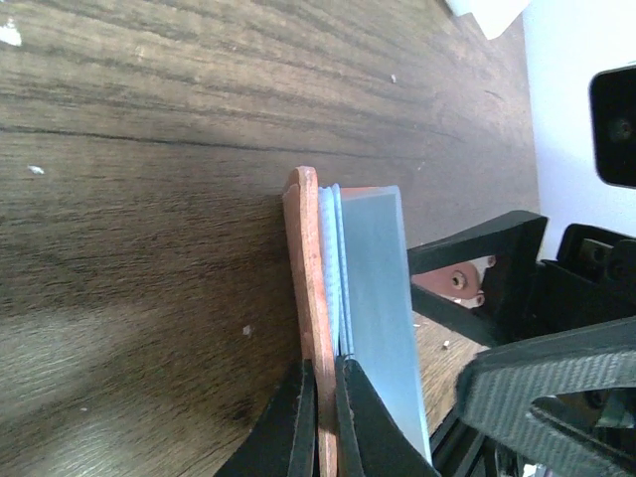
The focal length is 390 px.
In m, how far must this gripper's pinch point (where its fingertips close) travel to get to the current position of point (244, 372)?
0.049

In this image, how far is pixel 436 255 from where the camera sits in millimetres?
162

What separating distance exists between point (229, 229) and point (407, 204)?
0.137 meters

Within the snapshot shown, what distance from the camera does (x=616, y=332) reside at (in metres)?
0.085

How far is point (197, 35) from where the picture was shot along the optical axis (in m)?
0.127

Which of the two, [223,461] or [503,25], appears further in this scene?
[503,25]

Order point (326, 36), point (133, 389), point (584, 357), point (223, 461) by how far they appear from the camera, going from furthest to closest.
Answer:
1. point (326, 36)
2. point (223, 461)
3. point (133, 389)
4. point (584, 357)

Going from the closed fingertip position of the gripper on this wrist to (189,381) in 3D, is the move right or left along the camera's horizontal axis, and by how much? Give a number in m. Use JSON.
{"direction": "left", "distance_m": 0.041}

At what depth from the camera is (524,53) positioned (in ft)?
1.818

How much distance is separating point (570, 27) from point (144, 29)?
66.9 centimetres

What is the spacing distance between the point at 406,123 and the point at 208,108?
0.496 ft

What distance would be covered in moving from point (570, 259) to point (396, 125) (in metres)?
0.119

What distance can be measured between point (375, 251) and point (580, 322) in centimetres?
10.0

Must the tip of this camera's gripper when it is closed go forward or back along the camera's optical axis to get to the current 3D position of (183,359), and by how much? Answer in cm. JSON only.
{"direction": "forward", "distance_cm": 2.1}

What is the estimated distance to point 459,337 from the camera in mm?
295

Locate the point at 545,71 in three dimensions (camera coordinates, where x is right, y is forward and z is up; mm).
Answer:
(343, 592, 263)

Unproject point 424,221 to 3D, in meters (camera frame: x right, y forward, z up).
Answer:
(0.068, 0.257, 0.014)

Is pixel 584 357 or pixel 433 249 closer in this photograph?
pixel 584 357

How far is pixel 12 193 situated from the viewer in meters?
0.086

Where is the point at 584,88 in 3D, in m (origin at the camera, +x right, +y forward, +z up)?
(0.386, 0.565, 0.225)

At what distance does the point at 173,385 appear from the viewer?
113 mm

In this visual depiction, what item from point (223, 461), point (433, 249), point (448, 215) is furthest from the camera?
point (448, 215)

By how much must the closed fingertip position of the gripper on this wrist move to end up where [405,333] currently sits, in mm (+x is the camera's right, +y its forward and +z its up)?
(25, 26, 6)

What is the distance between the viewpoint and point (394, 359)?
11.9 cm

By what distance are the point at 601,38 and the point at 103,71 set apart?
682 mm

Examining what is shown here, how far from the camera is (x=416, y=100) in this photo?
25.8cm

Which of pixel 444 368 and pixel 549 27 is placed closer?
pixel 444 368
